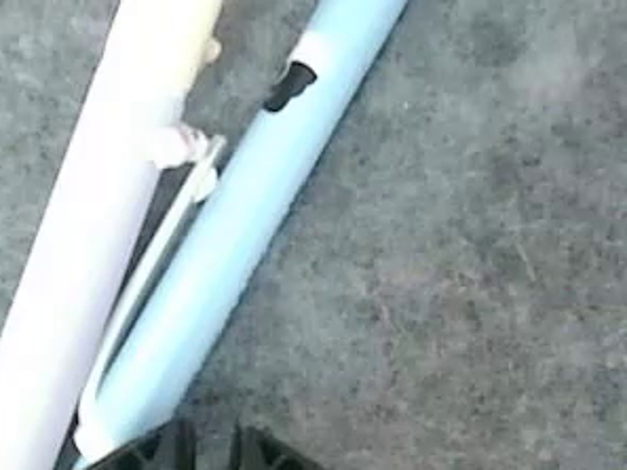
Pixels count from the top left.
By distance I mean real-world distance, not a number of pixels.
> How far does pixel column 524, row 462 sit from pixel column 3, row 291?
Roughly 0.079 m.
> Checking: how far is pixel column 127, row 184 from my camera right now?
Roughly 0.119 m.
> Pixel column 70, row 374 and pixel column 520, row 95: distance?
Roughly 0.078 m.
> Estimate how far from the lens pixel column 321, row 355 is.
Roughly 0.137 m.
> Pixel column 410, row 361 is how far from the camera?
Roughly 0.140 m.
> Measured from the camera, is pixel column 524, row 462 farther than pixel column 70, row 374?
Yes.
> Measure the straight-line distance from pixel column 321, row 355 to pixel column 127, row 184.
Roughly 0.038 m.
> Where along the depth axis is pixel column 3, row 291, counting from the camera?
Roughly 0.130 m.
